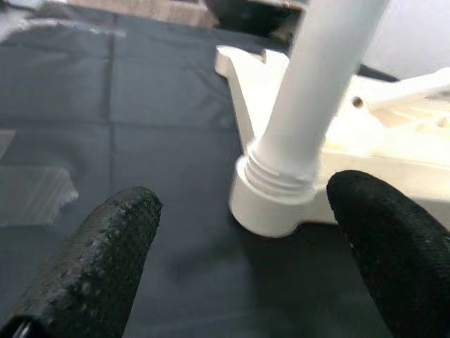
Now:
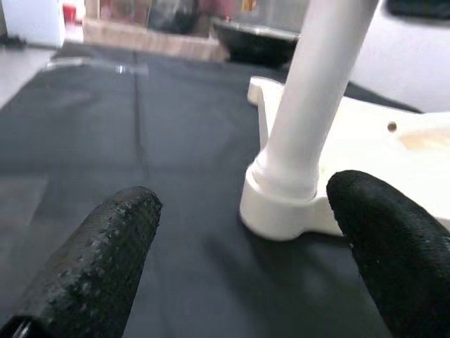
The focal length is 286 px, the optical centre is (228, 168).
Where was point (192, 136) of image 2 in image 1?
[162, 98]
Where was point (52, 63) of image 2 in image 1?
[27, 24]
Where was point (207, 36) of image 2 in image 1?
[196, 1]
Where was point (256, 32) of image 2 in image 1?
out of view
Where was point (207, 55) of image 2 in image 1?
[196, 21]
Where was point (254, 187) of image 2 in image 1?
moved
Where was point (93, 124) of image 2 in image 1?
[64, 83]
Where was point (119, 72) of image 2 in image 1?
[95, 34]
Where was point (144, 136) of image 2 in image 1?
[114, 96]
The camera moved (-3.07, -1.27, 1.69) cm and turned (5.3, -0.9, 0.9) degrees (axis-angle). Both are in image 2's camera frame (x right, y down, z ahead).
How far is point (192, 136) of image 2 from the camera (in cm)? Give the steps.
Match in image 1: (162, 98)
Lens distortion: small
With the camera's turn undone = (162, 98) rotated by (-5.3, 0.9, -0.9) degrees = (167, 127)
Parallax in x = 167 - 192 = -25 px
Pixels from centre = 167 - 228 = -61 px
Depth = (focal length * move right - pixels from centre * move ahead) / parallax = (286 * (-3.07) - (-61) * 1.69) / (-25) = (-878.02 - (-103.09)) / (-25) = -774.93 / (-25) = 31.0 cm
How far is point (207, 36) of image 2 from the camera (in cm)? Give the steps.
Match in image 1: (196, 1)
Lens distortion: small
With the camera's turn undone = (196, 1) rotated by (-5.3, 0.9, -0.9) degrees = (200, 35)
Parallax in x = 200 - 207 = -7 px, too small to triangulate
Estimated depth ~ 112.4 cm
